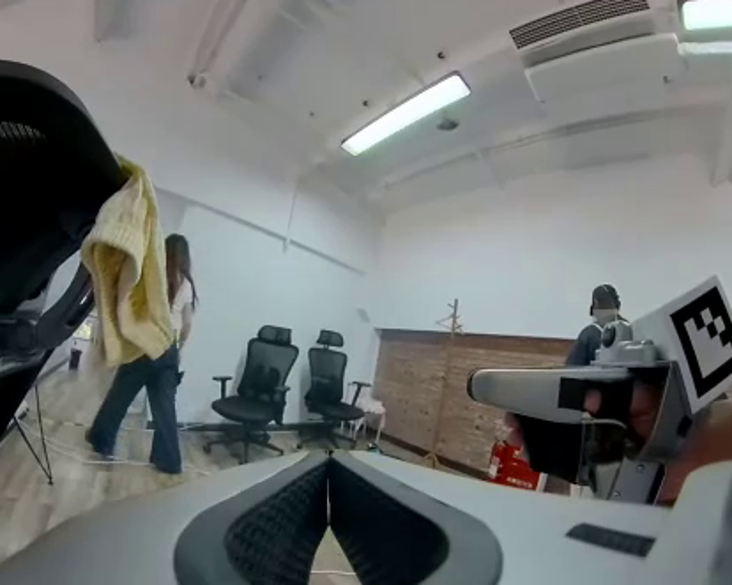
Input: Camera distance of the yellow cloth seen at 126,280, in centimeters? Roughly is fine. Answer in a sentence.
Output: The yellow cloth seen at 126,280 lies at roughly 15 centimeters from the camera.
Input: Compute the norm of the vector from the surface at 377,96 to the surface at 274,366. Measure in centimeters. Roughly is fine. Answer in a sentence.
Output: Taking depth into account, the surface at 377,96 and the surface at 274,366 are 280 centimeters apart.
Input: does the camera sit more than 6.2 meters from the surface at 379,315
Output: No
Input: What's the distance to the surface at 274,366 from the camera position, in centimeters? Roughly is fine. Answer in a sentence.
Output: From where the picture was taken, the surface at 274,366 is about 228 centimeters away.
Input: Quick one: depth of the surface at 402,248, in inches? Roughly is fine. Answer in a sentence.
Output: The surface at 402,248 appears at a camera distance of 145 inches.
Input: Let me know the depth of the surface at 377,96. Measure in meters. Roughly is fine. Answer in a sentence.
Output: The range from the camera to the surface at 377,96 is 2.39 meters.
